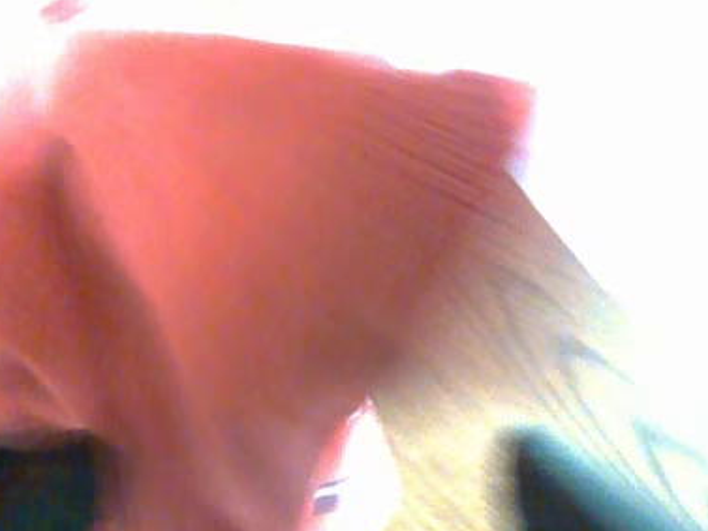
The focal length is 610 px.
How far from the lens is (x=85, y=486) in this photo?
88 mm

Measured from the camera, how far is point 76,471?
8.5 cm

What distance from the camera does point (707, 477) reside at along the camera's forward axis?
21.88 inches

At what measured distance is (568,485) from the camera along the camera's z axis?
0.270 ft

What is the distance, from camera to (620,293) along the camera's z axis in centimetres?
57.0

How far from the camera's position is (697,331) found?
0.57 metres

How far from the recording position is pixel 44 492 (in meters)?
0.07

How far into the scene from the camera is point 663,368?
1.897 ft

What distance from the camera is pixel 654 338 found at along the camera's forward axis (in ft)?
1.91
